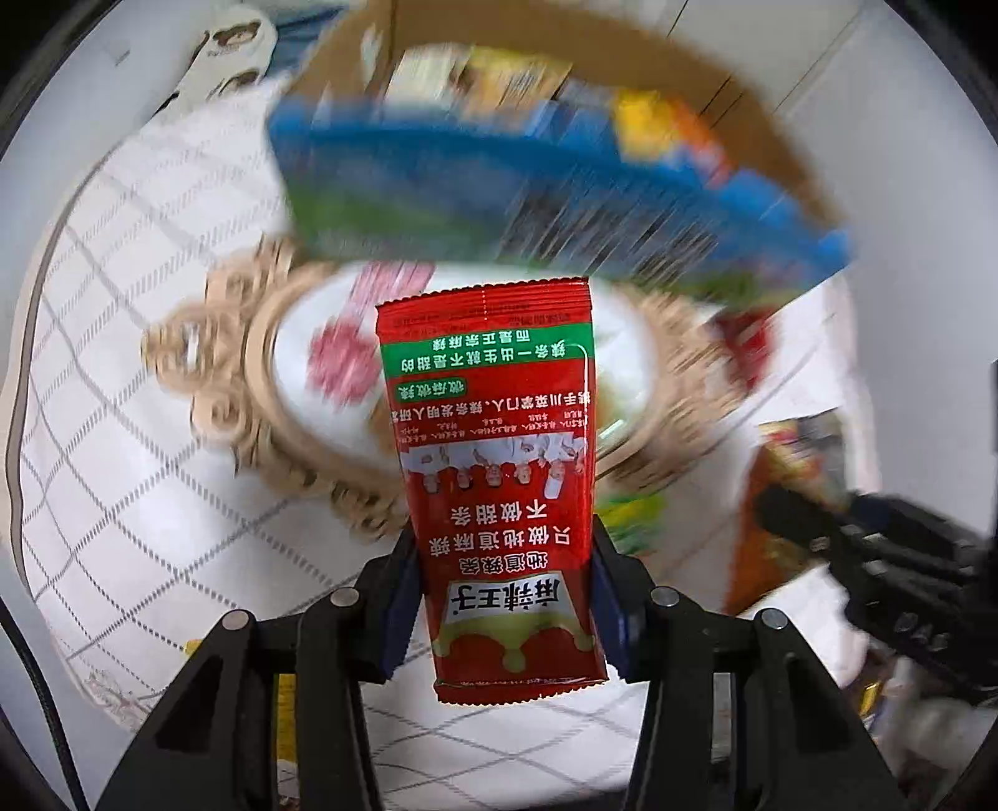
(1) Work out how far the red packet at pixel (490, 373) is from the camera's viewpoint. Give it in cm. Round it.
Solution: 9
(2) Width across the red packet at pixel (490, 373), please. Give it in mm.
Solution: 46
